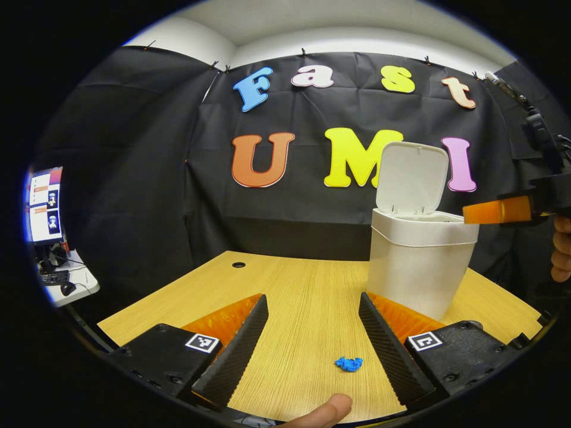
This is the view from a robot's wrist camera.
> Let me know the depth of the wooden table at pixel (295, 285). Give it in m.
0.537 metres
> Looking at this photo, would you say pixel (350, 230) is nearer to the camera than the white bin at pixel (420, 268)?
no
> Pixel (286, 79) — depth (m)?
0.766 metres
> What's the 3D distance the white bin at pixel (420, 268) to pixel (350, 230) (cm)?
50.7 centimetres
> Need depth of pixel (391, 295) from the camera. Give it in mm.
266 millimetres
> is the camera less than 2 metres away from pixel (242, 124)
yes
